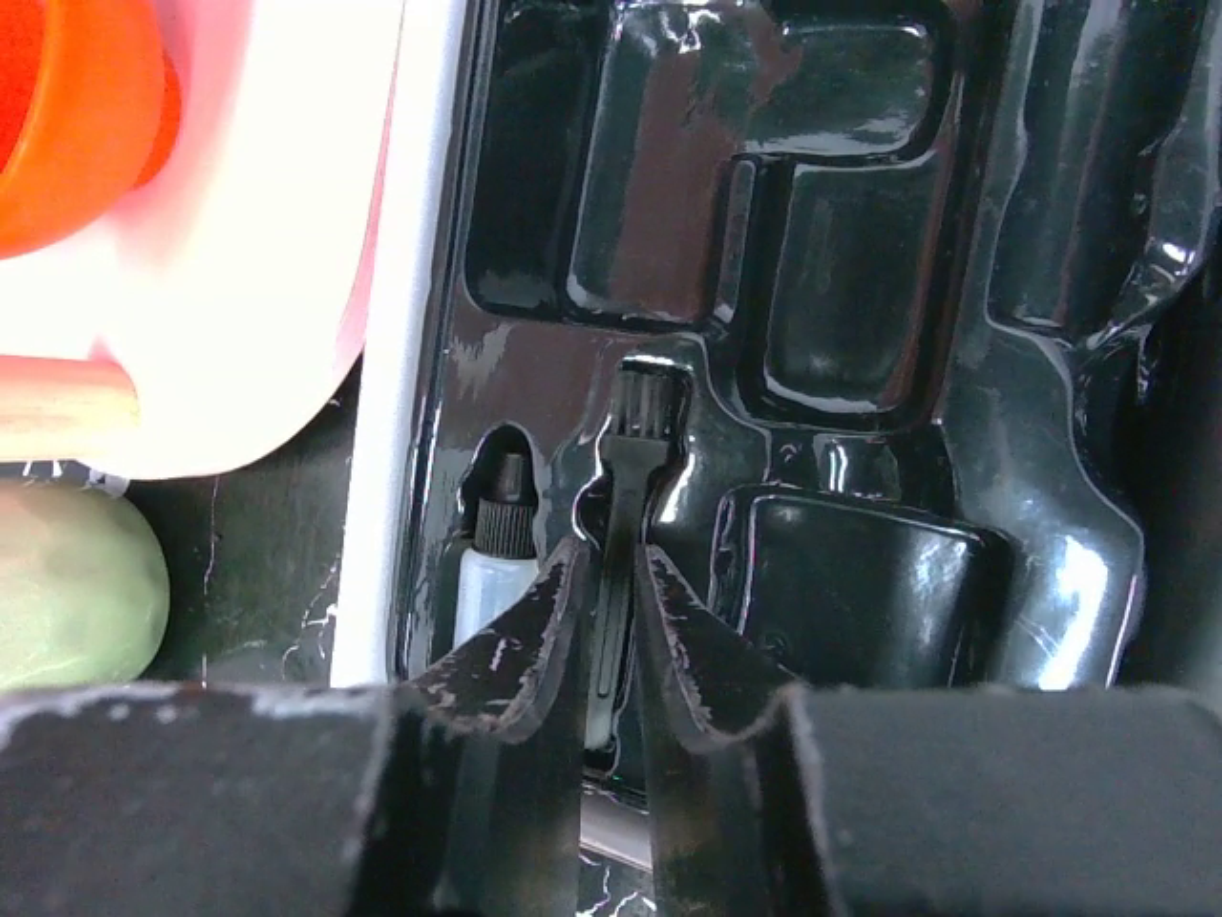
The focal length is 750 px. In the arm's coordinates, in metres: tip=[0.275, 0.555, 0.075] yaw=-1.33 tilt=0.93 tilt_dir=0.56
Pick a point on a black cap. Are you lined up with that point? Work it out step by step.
Black cap: pixel (506, 507)
Where the gripper would land if lowered straight down: (618, 561)
Offset right in the image ~ -0.025 m
Offset up in the image ~ 0.011 m
Image right, in the arm's axes = (cos(yaw), sin(yaw)) = (cos(-1.33), sin(-1.33)) = (0.238, -0.971)
Image up, in the arm's axes = (-sin(yaw), cos(yaw)) = (0.971, 0.238)
Move = offset right * image right + offset up * image up = -0.025 * (0.238, -0.971) + 0.011 * (0.971, 0.238) = (0.005, 0.027) m
Target = tip + move = (0.275, 0.555) + (0.005, 0.027) = (0.280, 0.582) m
Length of the move = sqrt(0.005**2 + 0.027**2) = 0.027 m
Lined up (within 0.02 m)? 0.027 >= 0.02, so no
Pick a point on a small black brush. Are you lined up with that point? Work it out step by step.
Small black brush: pixel (638, 447)
Where the gripper would land if lowered straight down: (618, 561)
Offset right in the image ~ 0.005 m
Offset up in the image ~ 0.024 m
Image right, in the arm's axes = (cos(yaw), sin(yaw)) = (cos(-1.33), sin(-1.33)) = (0.238, -0.971)
Image up, in the arm's axes = (-sin(yaw), cos(yaw)) = (0.971, 0.238)
Move = offset right * image right + offset up * image up = 0.005 * (0.238, -0.971) + 0.024 * (0.971, 0.238) = (0.024, 0.001) m
Target = tip + move = (0.275, 0.555) + (0.024, 0.001) = (0.299, 0.556) m
Length of the move = sqrt(0.024**2 + 0.001**2) = 0.024 m
Lined up (within 0.02 m)? 0.024 >= 0.02, so no
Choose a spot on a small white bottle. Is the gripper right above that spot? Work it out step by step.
Small white bottle: pixel (499, 568)
Where the gripper would land if lowered straight down: (618, 561)
Offset right in the image ~ -0.028 m
Offset up in the image ~ -0.002 m
Image right, in the arm's axes = (cos(yaw), sin(yaw)) = (cos(-1.33), sin(-1.33)) = (0.238, -0.971)
Image up, in the arm's axes = (-sin(yaw), cos(yaw)) = (0.971, 0.238)
Move = offset right * image right + offset up * image up = -0.028 * (0.238, -0.971) + (-0.002) * (0.971, 0.238) = (-0.009, 0.027) m
Target = tip + move = (0.275, 0.555) + (-0.009, 0.027) = (0.266, 0.582) m
Length of the move = sqrt((-0.009)**2 + 0.027**2) = 0.028 m
Lined up (within 0.02 m)? 0.028 >= 0.02, so no
